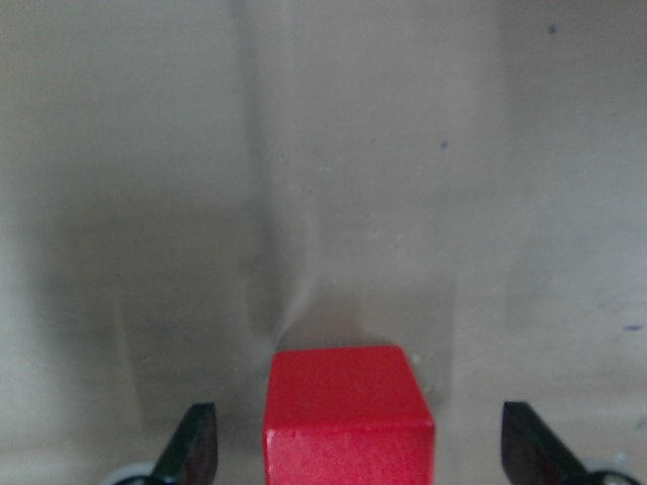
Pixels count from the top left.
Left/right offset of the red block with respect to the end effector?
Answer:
left by 5 mm
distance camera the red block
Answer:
159 mm
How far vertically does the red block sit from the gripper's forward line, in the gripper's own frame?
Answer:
down by 3 mm
